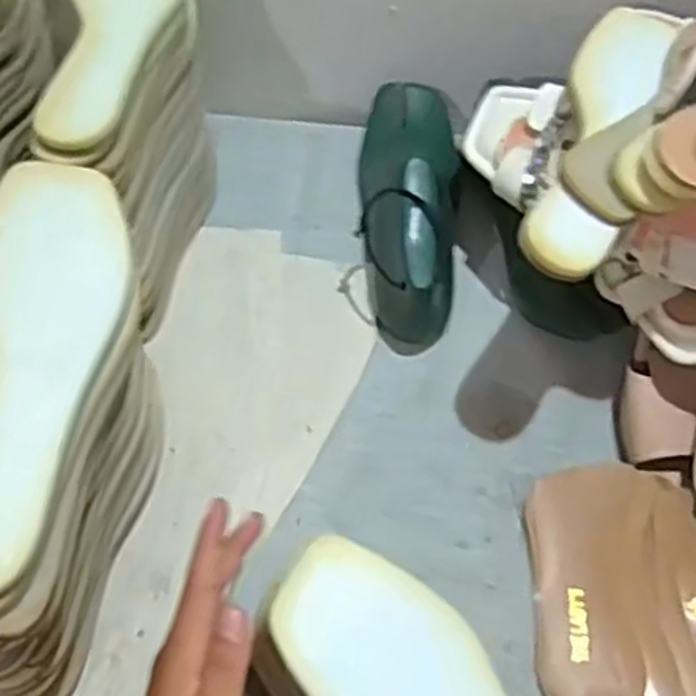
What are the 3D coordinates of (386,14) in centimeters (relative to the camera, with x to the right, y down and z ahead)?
(3.0, -26.5, 73.7)

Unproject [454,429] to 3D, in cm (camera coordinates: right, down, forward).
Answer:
(7.6, 5.9, 68.5)

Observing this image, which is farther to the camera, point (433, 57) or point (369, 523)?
point (433, 57)

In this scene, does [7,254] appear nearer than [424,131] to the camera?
Yes

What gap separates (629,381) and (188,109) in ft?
1.251

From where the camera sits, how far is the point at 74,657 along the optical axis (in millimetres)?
559

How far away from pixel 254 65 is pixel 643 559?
1.623ft

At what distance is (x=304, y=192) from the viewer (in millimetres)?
805

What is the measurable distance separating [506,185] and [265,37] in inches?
9.90

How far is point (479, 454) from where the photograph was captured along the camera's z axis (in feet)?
2.219

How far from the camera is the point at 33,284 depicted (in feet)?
1.498

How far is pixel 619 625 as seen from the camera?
0.598 m

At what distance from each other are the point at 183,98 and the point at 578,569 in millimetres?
435

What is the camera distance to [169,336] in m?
0.687

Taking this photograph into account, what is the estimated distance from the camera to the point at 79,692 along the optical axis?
55.6 cm

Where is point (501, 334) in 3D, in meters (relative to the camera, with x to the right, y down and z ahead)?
(0.117, -0.011, 0.728)

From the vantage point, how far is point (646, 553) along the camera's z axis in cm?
61.8

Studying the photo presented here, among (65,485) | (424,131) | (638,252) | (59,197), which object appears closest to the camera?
(65,485)

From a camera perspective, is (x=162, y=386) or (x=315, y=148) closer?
(x=162, y=386)

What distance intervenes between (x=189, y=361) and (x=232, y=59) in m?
0.280

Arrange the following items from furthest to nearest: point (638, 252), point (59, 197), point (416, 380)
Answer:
point (416, 380) > point (638, 252) > point (59, 197)

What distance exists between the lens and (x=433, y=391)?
699 millimetres

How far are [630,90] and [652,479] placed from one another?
0.261 m
